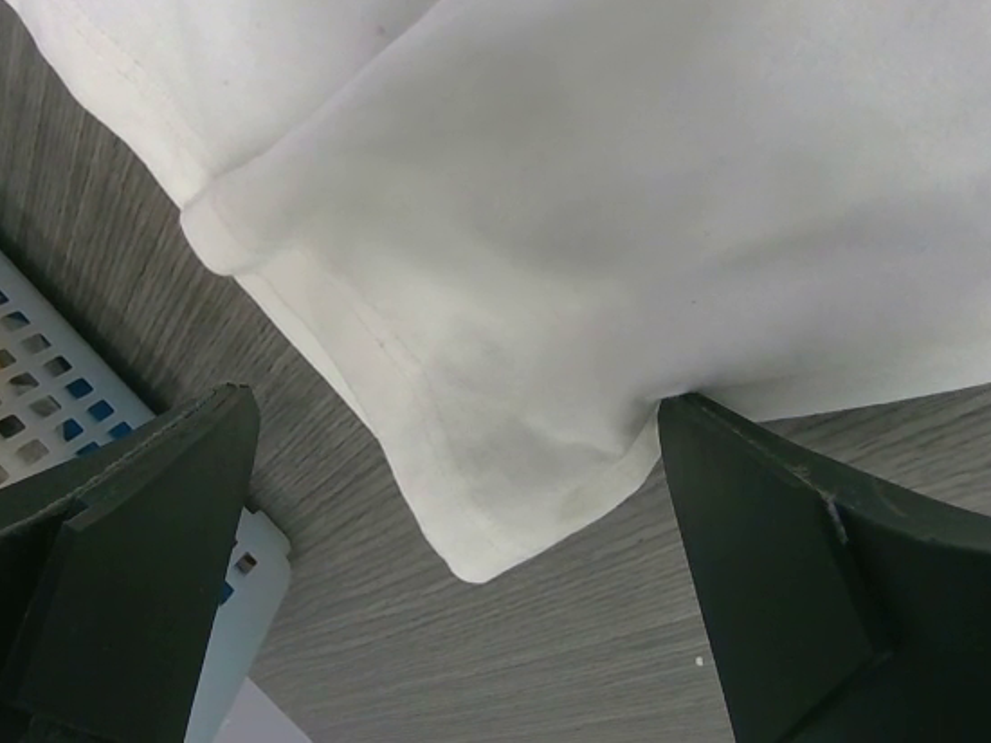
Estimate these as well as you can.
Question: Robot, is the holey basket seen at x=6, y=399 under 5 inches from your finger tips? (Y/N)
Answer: N

